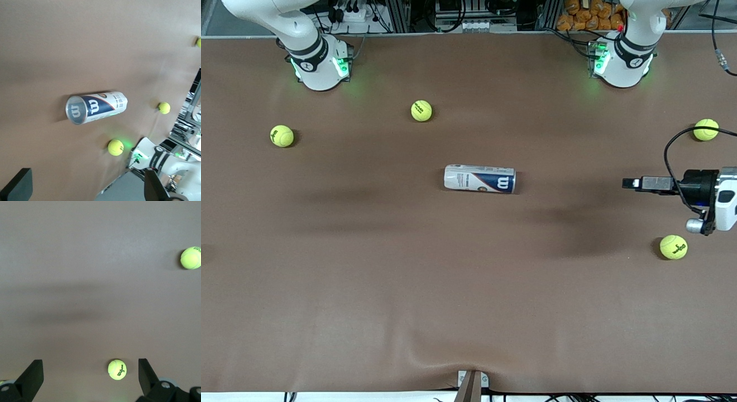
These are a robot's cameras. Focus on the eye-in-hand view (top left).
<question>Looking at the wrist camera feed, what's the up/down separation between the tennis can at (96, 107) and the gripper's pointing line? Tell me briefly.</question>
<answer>0.034 m up in the tool frame.</answer>
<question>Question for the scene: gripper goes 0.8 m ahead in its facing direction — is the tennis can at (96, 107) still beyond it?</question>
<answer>No.</answer>
